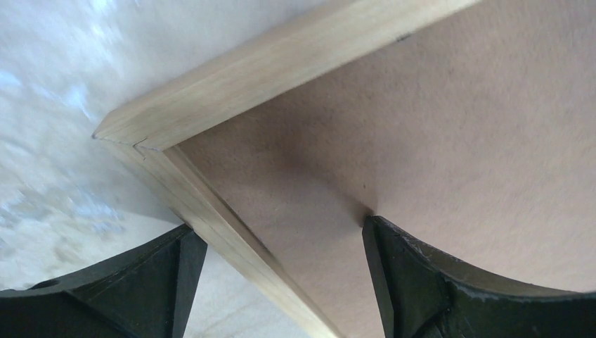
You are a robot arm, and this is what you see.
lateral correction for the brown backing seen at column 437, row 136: Right
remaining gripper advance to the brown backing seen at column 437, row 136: 0.017m
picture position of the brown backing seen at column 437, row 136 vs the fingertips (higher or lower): Higher
